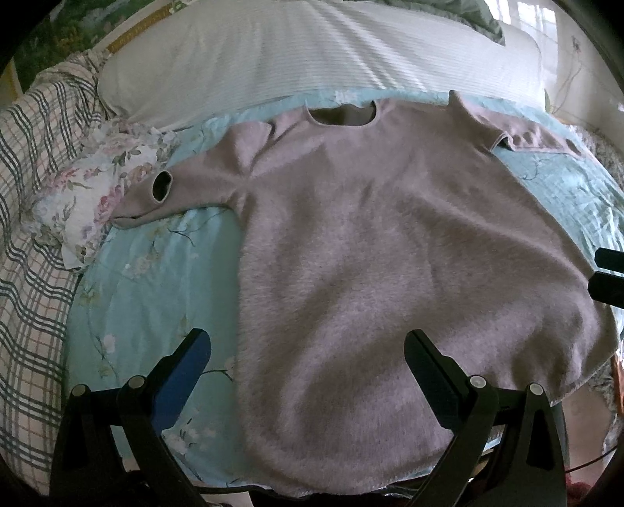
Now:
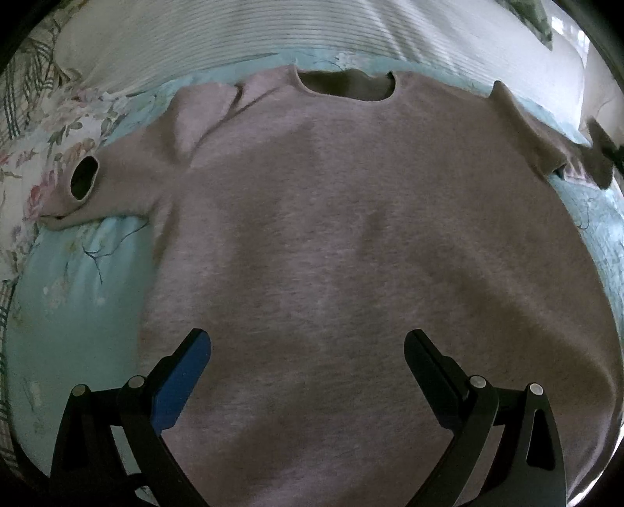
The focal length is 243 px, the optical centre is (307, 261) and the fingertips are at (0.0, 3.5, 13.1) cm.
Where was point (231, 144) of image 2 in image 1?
[277, 160]
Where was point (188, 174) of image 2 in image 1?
[252, 179]
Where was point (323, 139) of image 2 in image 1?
[333, 153]
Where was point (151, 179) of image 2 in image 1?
[225, 183]
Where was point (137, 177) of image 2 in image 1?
[211, 183]
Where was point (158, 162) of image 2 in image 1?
[225, 174]
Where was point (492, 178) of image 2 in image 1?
[445, 161]
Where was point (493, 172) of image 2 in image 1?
[446, 157]
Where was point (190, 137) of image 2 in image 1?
[247, 157]
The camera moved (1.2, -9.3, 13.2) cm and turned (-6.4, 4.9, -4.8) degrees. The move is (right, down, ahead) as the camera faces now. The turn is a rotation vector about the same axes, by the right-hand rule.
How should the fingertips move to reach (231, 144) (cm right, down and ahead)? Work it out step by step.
Match in image 1: (277, 160)
Lens distortion: too large to triangulate
Depth by eye ≈ 21.1 cm
Right of the camera ≈ -7.5 cm
Down from the camera ≈ -11.6 cm
Offset = (right, down, depth) - fingertips = (-7.5, -11.6, 21.1) - (0.0, 3.5, 13.1) = (-7.5, -15.1, 8.0) cm
Between the fingers? no
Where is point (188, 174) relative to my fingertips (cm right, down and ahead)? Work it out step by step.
Match in image 1: (252, 179)
Lens distortion: too large to triangulate
Depth by eye ≈ 19.7 cm
Right of the camera ≈ -11.1 cm
Down from the camera ≈ -8.1 cm
Offset = (right, down, depth) - fingertips = (-11.1, -8.1, 19.7) - (0.0, 3.5, 13.1) = (-11.1, -11.6, 6.6) cm
Between the fingers? no
